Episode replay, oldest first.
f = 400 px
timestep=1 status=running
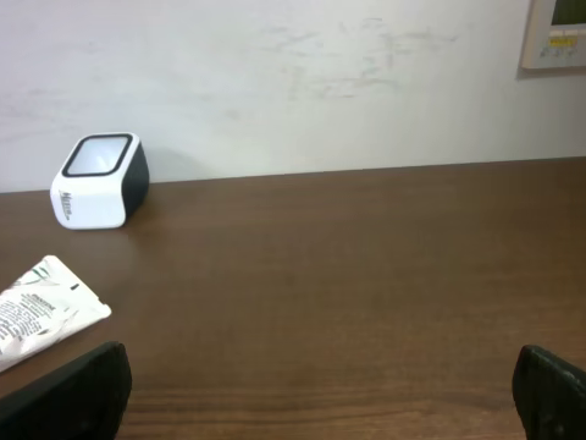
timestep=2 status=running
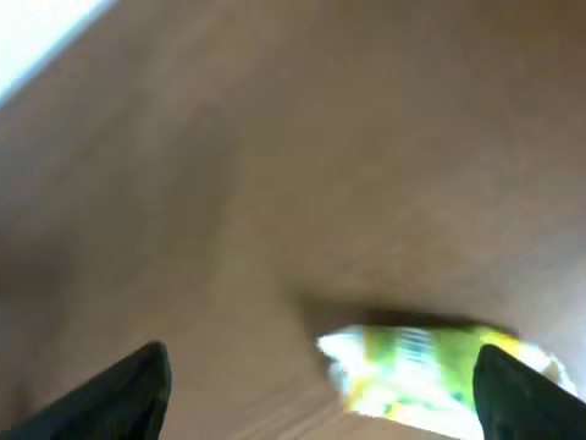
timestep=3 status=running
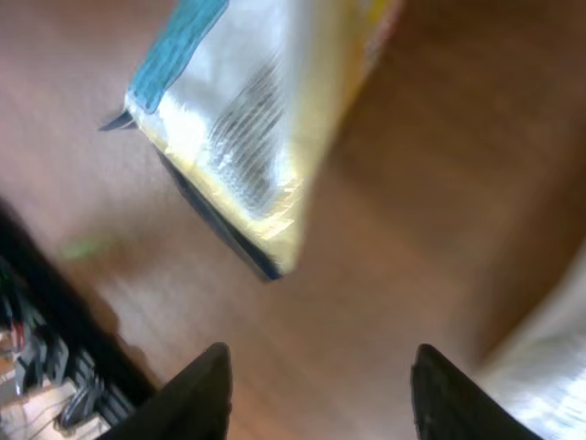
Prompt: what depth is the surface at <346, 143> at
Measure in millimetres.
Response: 195 millimeters.

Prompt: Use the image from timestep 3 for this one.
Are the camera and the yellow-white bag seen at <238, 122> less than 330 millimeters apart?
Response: Yes.

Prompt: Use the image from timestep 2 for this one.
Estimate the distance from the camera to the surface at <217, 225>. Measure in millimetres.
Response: 332 millimeters.

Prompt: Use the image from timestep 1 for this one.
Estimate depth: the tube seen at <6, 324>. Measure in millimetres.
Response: 322 millimeters.

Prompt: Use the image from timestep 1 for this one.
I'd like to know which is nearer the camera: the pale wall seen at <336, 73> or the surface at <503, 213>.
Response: The surface at <503, 213>.

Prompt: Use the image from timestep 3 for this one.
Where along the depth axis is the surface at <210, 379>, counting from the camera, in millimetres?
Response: 80 millimeters.

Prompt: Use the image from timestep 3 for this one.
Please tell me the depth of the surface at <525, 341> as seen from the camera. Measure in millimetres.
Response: 171 millimeters.

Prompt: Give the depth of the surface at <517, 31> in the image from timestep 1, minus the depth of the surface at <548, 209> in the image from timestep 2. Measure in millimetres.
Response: 251 millimeters.

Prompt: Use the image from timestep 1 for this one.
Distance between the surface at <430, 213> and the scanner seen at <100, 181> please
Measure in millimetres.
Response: 410 millimeters.

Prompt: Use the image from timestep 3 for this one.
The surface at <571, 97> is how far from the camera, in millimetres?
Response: 140 millimeters.

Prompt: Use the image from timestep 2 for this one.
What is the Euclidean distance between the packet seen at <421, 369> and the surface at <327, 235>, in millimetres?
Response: 115 millimeters.

